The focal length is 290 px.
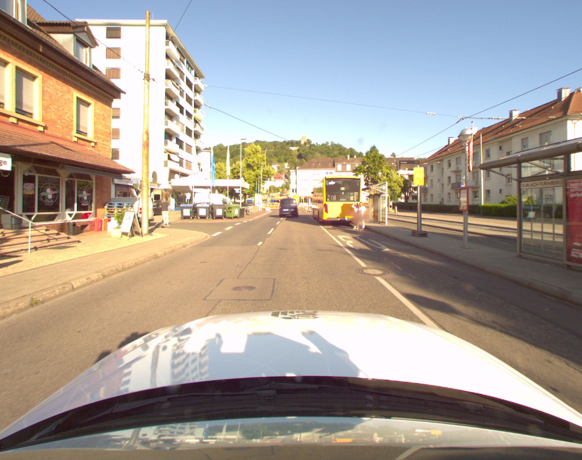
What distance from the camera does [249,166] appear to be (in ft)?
202

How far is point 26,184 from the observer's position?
10.7 meters

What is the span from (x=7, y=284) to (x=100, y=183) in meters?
11.3

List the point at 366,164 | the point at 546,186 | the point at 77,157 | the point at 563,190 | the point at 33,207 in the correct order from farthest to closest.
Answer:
the point at 366,164 → the point at 77,157 → the point at 33,207 → the point at 546,186 → the point at 563,190

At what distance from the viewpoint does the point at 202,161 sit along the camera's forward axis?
50.9m

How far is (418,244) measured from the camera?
1022 centimetres

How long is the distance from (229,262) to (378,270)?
377cm

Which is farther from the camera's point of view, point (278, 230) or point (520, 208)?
point (278, 230)

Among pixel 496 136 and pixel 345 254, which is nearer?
pixel 345 254

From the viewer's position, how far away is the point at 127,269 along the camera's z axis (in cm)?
734

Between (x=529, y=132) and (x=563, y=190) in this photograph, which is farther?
(x=529, y=132)

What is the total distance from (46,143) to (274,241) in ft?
31.5

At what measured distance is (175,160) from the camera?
3873cm

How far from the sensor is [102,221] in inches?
583

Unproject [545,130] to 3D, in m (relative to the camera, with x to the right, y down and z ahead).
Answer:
(27.90, -10.83, 30.57)

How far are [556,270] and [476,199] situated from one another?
143 feet

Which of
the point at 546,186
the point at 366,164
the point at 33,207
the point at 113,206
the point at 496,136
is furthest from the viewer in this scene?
the point at 366,164

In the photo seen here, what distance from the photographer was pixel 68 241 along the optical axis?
1021 centimetres

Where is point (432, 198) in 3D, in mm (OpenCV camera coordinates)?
(28454, -6291, 57200)

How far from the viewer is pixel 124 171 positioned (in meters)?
14.2

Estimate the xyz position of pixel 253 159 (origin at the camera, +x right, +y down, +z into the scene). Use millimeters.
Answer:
(-7996, -14914, 59918)

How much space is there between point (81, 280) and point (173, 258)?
297 cm

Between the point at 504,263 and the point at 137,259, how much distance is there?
9203 millimetres
